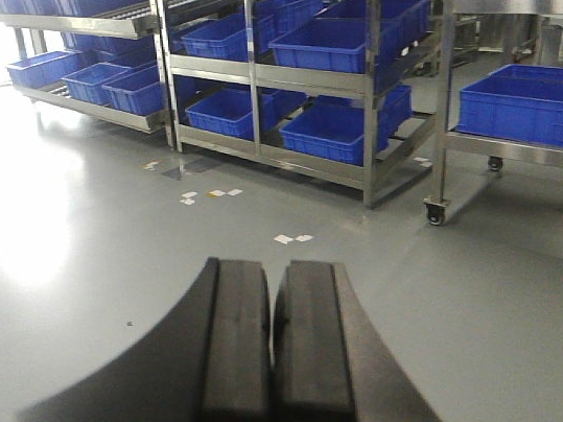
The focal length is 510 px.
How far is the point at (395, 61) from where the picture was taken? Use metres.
approximately 2.13 m
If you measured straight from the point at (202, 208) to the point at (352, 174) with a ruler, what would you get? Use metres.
approximately 0.67 m
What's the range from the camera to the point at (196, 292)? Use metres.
approximately 0.10 m
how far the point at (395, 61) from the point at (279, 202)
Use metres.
approximately 0.78 m
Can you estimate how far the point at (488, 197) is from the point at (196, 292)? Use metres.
approximately 2.34 m
